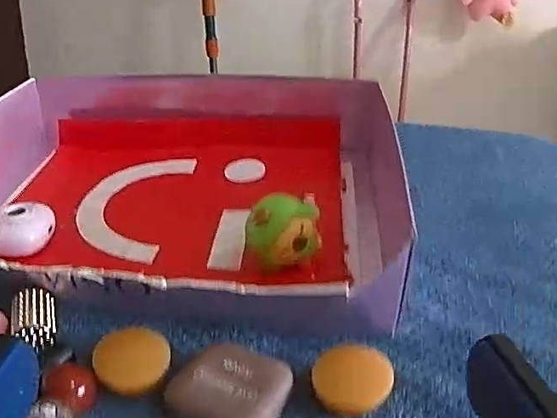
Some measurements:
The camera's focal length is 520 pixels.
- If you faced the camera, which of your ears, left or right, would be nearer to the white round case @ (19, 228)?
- right
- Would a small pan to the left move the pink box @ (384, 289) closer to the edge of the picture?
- yes
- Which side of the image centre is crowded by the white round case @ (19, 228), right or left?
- left
